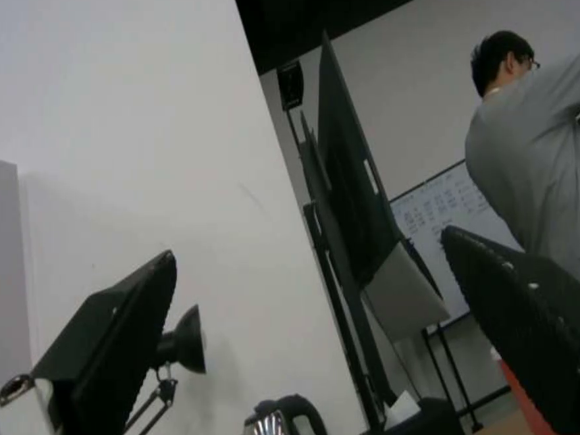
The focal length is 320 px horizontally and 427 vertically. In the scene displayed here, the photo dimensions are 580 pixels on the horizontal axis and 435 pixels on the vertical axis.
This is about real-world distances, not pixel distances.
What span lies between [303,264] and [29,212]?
2.974ft

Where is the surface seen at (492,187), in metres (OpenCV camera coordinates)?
(0.818, -0.091, 1.306)

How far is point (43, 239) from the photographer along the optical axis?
3.235 feet

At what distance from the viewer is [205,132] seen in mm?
1035

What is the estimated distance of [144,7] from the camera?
1.162 metres

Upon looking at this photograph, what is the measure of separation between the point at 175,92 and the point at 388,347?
268.6 cm

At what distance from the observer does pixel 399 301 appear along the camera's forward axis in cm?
193.0

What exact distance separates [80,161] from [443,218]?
2.711 m

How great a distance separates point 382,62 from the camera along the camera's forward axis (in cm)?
356.8

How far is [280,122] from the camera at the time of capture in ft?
11.877

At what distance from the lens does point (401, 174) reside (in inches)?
127.99

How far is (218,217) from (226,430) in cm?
44.6

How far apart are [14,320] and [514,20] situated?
4617 millimetres

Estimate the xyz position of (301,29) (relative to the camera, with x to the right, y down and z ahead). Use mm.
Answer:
(128, -1624, 3681)

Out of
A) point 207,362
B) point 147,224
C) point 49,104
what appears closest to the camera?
point 207,362

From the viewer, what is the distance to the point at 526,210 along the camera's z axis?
1.221 metres

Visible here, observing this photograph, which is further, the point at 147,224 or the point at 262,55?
the point at 262,55

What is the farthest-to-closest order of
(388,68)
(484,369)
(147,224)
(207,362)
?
(388,68)
(484,369)
(147,224)
(207,362)

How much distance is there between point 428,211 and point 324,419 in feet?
7.723

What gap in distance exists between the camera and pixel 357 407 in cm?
81.9

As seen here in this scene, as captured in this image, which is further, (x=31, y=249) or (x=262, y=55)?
(x=262, y=55)

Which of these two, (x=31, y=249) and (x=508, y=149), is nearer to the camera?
(x=31, y=249)

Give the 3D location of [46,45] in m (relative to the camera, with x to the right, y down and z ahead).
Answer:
(-0.913, -0.485, 1.157)
